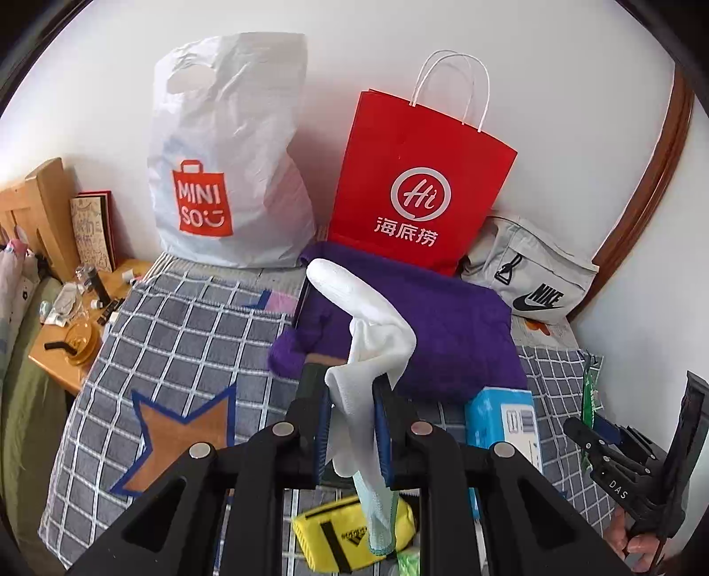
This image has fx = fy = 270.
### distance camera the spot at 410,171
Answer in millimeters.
Around 320 mm.

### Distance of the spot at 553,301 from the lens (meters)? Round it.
Approximately 0.44 m.

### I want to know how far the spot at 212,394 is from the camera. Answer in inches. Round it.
It's about 10 in away.

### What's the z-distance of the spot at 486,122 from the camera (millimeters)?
I'd estimate 345 mm.

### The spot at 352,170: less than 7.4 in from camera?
No

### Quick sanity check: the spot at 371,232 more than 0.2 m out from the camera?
Yes

